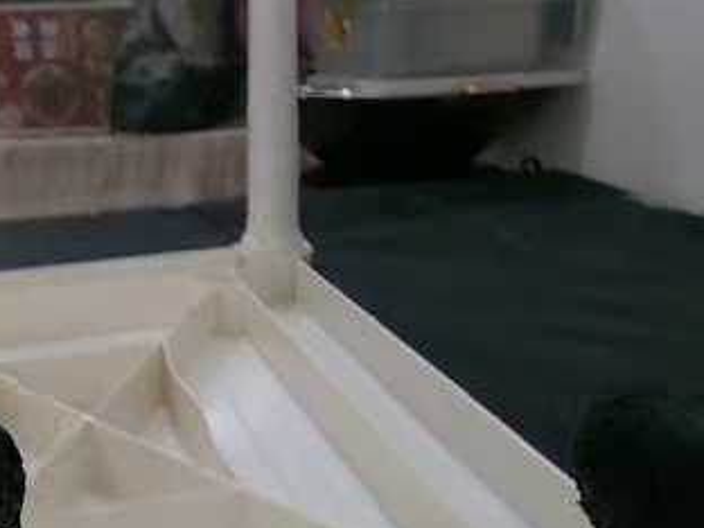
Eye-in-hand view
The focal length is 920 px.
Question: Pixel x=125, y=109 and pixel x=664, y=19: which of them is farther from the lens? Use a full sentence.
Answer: Between pixel x=125, y=109 and pixel x=664, y=19, the more distant from the lens is pixel x=125, y=109.

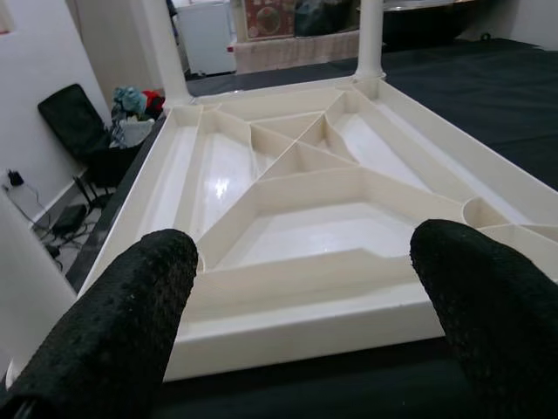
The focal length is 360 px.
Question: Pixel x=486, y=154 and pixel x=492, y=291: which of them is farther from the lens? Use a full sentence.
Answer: Between pixel x=486, y=154 and pixel x=492, y=291, the more distant from the lens is pixel x=486, y=154.

